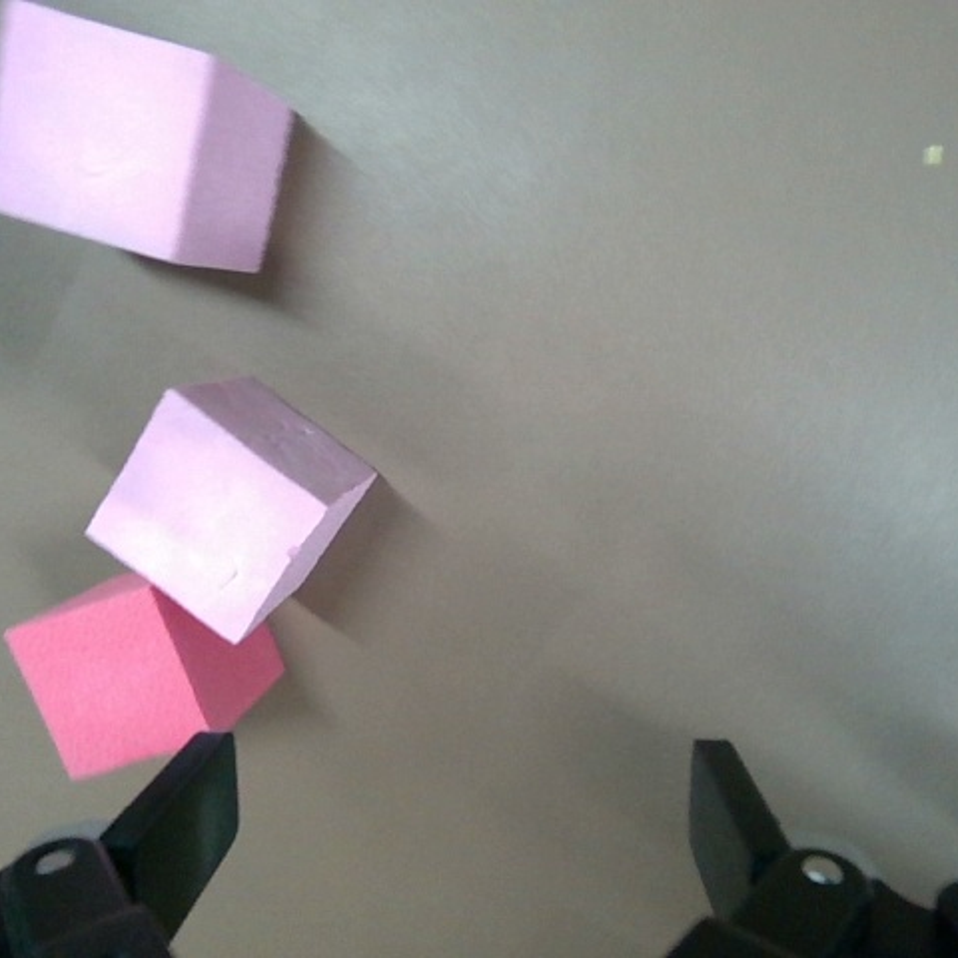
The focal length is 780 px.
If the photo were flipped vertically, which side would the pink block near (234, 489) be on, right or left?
Left.
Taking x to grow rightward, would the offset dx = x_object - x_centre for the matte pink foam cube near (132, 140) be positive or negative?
Negative.
